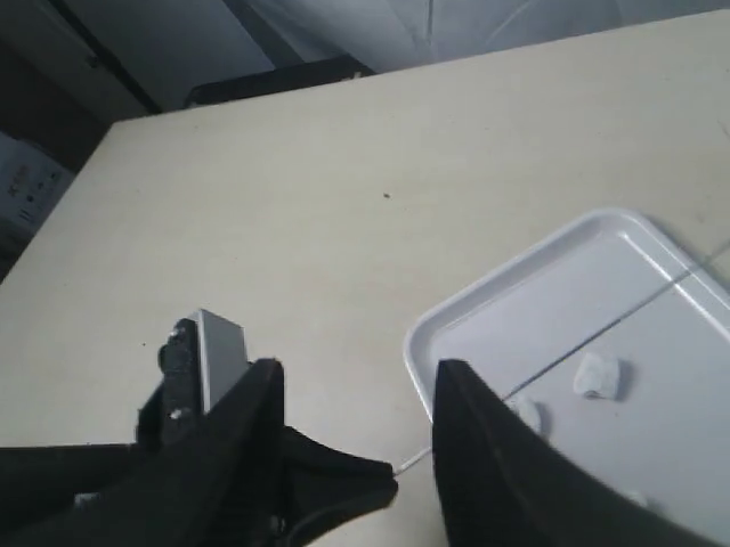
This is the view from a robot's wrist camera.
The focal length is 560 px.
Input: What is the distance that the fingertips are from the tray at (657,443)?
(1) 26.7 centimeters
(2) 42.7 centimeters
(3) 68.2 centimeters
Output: (1) 26.7 centimeters
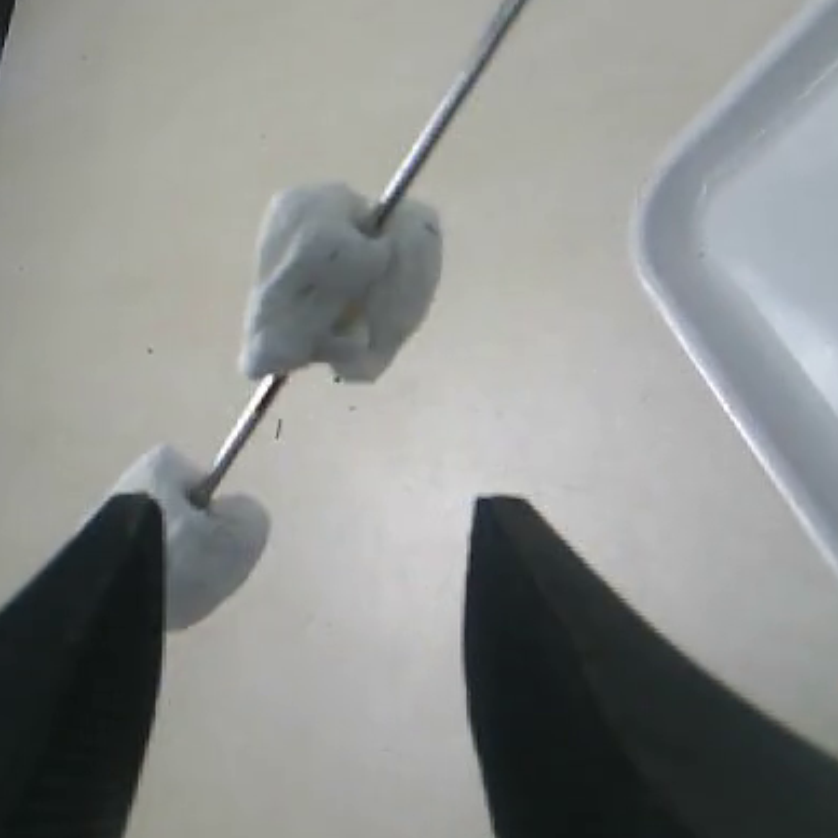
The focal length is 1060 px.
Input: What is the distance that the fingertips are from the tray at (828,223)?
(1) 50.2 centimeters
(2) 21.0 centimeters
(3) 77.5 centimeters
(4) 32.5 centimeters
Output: (2) 21.0 centimeters
